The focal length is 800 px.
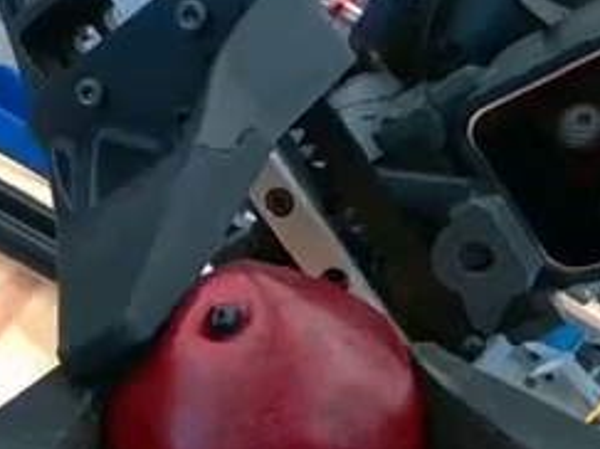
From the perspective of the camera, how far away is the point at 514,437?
0.079 m

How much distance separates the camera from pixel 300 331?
0.095 m

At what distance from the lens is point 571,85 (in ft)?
0.549

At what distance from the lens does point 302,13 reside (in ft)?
0.447

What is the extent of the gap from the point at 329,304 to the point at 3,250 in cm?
50.6

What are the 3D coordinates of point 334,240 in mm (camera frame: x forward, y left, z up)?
(166, -6, -3)

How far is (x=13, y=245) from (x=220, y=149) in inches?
18.92

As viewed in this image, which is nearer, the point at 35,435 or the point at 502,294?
the point at 35,435

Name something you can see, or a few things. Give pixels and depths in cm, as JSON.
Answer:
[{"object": "dark red fruit", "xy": [262, 447], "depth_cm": 8.8}]

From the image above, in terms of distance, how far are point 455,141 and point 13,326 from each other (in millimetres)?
384

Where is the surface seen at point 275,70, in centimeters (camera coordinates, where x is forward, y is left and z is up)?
(13.2, 0.4, 2.5)

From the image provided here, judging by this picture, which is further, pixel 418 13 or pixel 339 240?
pixel 418 13

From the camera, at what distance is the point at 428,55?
22.3 cm

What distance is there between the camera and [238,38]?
0.130 meters

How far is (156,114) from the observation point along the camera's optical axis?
14.3 centimetres

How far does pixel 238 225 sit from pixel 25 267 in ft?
1.423

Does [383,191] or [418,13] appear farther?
[418,13]

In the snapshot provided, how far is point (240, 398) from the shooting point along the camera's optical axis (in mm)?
90
